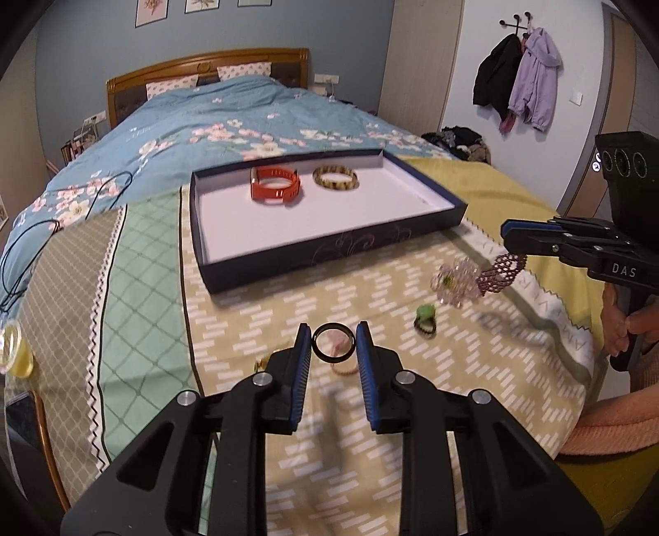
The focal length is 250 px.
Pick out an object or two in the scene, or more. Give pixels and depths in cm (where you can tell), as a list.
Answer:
- wooden headboard [205,66]: 137.0 cm
- amber mottled bangle [336,179]
- pink hair tie [344,364]
- orange watch band [274,184]
- shallow dark blue tray [329,257]: 21.9 cm
- patterned blanket [255,322]: 17.1 cm

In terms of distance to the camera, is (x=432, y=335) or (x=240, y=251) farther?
(x=240, y=251)

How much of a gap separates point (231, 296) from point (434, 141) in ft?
6.098

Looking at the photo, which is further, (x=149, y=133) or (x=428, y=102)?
(x=428, y=102)

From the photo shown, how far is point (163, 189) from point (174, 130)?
448mm

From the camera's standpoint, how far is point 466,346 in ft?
0.560

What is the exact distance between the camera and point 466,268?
23.7 centimetres

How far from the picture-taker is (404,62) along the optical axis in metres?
1.785

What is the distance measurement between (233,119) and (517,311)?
1.023 meters

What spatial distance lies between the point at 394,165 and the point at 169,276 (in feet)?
1.139

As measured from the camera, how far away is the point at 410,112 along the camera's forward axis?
1994 millimetres

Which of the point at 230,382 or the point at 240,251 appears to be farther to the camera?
the point at 240,251

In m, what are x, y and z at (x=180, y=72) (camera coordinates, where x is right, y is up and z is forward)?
(-1.202, 1.528, 1.285)

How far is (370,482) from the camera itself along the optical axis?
0.100 metres

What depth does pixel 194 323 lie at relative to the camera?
6.35 inches

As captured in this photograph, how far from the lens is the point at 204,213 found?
0.258 m

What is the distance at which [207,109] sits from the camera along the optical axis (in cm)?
96.7

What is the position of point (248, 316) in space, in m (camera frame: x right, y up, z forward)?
(-0.061, -0.037, 0.173)
